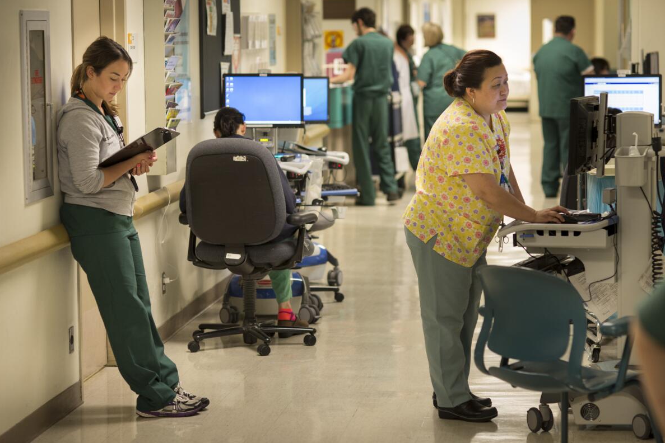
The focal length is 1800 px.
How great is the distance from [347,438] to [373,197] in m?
11.6

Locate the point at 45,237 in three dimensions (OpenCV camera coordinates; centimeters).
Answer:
(-103, 6, 643)

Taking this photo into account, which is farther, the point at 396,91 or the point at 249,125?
the point at 396,91

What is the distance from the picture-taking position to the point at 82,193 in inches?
265

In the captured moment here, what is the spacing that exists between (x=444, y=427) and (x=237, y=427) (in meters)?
0.80

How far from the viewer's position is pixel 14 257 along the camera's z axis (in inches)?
235

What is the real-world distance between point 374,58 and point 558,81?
1.81 metres

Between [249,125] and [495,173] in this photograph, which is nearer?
[495,173]

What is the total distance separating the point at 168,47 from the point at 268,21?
233 inches

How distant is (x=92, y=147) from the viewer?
6595 mm

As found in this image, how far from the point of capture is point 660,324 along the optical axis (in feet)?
7.64

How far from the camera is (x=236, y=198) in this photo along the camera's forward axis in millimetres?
8346

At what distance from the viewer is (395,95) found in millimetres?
18731

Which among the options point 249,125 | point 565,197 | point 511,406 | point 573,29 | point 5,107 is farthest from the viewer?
point 573,29

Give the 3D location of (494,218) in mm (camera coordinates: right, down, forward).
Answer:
(597, -9, 6602)

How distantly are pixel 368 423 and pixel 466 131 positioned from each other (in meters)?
1.29

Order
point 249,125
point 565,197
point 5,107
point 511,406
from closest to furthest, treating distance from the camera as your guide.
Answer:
point 5,107 → point 511,406 → point 565,197 → point 249,125

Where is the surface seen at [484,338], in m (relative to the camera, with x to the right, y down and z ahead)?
(0.48, 0.37, 5.69)

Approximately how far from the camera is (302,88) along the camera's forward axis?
11179mm

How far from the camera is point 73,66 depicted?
722cm

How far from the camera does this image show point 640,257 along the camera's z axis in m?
6.60

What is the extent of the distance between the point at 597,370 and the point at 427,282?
47.0 inches
